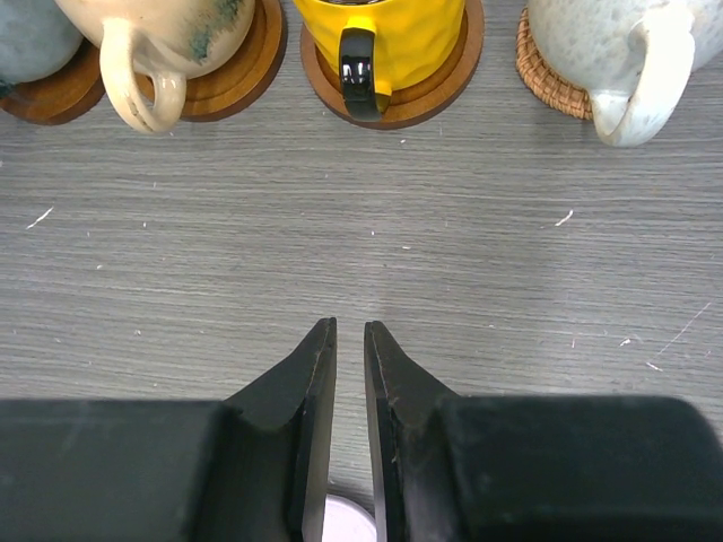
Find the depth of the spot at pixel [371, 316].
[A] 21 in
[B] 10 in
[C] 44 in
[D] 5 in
B
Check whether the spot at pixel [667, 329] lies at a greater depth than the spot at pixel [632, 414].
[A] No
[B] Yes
B
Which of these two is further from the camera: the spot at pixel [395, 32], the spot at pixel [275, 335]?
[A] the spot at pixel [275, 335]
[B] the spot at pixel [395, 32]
A
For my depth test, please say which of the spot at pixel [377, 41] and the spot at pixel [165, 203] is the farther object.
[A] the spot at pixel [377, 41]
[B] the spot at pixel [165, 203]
B
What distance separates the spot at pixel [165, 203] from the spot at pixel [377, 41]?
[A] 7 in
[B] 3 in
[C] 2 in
A
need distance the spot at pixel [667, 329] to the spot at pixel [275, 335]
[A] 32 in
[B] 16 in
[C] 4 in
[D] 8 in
D
